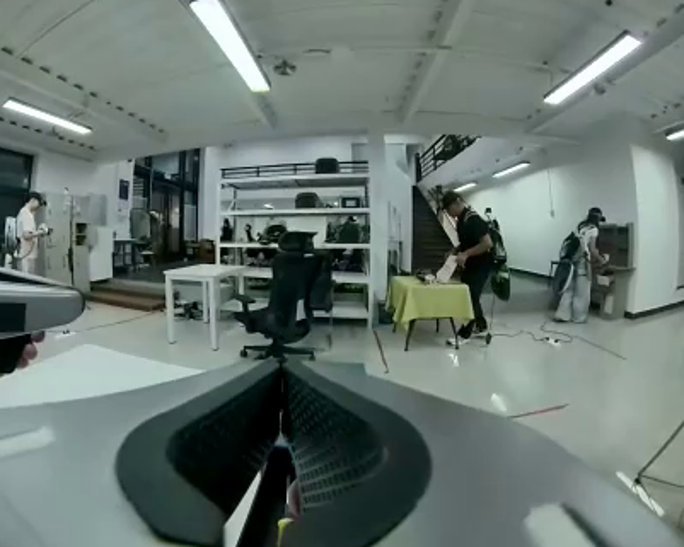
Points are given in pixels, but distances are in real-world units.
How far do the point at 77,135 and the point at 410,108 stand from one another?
5186 millimetres

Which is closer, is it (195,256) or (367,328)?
(367,328)

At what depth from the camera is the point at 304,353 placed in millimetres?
2262

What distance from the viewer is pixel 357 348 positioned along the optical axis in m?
2.580

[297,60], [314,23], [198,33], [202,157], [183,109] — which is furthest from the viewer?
[202,157]

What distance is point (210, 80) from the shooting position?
6.903ft

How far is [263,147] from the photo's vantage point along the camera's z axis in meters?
4.665

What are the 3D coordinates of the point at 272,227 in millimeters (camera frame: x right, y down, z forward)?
(-884, -585, 3160)

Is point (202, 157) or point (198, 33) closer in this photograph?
point (198, 33)

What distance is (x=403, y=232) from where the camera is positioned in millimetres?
5370

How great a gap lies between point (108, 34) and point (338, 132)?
3020 millimetres

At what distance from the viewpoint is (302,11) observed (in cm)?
137.6

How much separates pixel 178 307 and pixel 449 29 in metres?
4.329

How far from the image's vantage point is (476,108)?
3.040 m

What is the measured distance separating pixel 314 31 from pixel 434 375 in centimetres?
305.5

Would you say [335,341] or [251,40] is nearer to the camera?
[251,40]

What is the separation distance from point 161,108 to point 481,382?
4632 millimetres

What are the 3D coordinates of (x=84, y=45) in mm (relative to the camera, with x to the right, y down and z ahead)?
(-2155, -1976, 986)

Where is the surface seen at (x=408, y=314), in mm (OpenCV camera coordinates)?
(616, 380, 2422)

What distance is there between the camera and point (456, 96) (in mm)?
2774

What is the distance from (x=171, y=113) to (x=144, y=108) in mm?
392

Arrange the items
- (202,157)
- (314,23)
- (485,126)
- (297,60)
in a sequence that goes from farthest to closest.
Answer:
1. (202,157)
2. (485,126)
3. (297,60)
4. (314,23)

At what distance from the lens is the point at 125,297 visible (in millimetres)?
3136
